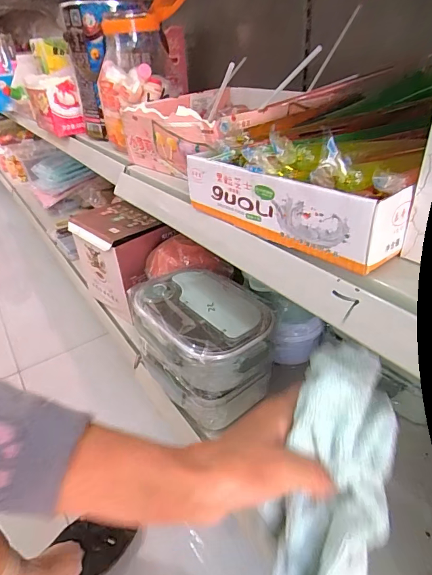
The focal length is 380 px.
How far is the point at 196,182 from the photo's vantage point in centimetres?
33.4

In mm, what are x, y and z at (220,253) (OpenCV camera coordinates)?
(4, -29, 331)

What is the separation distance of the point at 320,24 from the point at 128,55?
15.23 inches

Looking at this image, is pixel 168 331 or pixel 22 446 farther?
pixel 168 331

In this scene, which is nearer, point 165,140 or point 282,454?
point 282,454

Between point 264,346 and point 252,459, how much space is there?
0.211 metres

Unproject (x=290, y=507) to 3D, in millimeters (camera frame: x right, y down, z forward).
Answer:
(54, 157, 275)

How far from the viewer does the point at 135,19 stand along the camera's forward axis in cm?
47.0

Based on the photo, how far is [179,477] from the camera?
24.3 cm

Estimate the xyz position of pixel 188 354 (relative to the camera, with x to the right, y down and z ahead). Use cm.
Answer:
(-3.2, 7.7, 44.2)

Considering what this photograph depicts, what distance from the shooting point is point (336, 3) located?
0.680m

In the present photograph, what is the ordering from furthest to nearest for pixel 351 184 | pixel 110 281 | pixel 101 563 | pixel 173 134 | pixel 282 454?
pixel 110 281 > pixel 101 563 > pixel 173 134 > pixel 282 454 > pixel 351 184

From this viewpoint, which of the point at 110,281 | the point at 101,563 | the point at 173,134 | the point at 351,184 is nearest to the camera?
the point at 351,184

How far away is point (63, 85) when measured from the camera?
2.077 feet

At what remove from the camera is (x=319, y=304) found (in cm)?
25.1

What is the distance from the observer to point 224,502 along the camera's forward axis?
0.245 meters

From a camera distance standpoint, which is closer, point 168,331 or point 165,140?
point 165,140

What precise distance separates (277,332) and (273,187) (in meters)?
0.333

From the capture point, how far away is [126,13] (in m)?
0.463

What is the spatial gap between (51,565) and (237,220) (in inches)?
19.25

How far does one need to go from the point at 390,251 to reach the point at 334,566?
0.201 m

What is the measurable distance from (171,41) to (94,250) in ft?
1.327

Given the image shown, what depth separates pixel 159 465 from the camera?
24.7 cm
